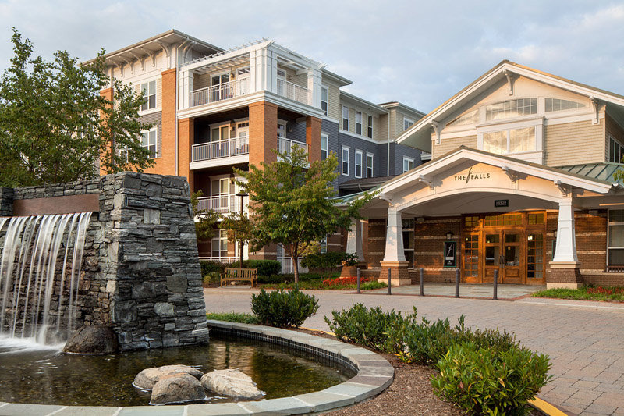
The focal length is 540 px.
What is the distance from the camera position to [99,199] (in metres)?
10.0

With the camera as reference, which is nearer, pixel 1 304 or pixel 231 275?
pixel 1 304

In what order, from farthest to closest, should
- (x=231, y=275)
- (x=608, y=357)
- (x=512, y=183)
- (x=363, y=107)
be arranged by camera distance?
(x=363, y=107) → (x=231, y=275) → (x=512, y=183) → (x=608, y=357)

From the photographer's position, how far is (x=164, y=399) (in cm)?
613

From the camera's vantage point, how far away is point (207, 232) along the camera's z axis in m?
28.9

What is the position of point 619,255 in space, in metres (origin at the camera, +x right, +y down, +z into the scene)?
(12.28, 1.90, 21.69)

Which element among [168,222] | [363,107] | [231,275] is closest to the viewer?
[168,222]

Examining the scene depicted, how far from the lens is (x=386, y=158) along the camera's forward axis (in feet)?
137

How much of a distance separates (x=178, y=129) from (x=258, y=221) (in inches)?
476

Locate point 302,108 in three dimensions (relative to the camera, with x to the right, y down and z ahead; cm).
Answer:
(-58, -594, 3259)

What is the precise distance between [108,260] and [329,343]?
4.16 m

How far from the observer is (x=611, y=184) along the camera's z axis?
1850 cm

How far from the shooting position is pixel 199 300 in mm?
10258

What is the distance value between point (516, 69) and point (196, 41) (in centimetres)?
1907

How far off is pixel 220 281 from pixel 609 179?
56.0ft

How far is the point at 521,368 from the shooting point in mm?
4840

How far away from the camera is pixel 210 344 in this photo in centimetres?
1003

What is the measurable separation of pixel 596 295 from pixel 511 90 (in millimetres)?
10522

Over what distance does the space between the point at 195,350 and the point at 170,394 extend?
3.31m

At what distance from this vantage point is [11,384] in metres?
6.90

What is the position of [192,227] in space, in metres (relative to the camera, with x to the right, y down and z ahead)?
(-2.31, 0.38, 10.48)

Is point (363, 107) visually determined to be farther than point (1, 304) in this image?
Yes
